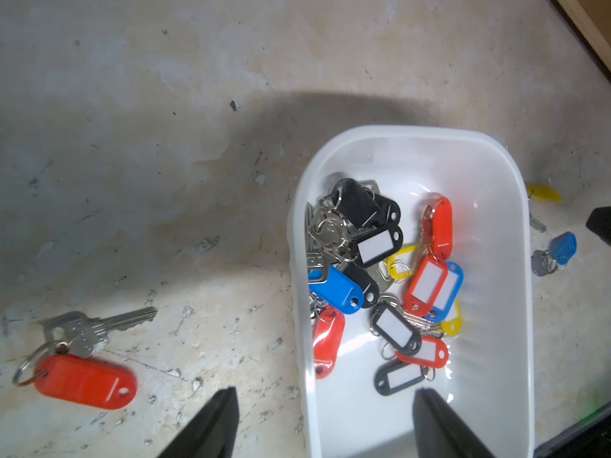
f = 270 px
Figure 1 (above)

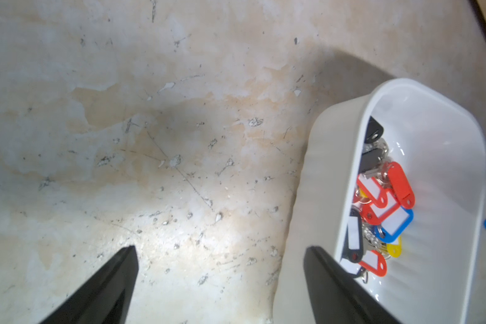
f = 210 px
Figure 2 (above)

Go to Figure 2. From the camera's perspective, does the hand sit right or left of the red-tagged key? left
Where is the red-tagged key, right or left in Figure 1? left
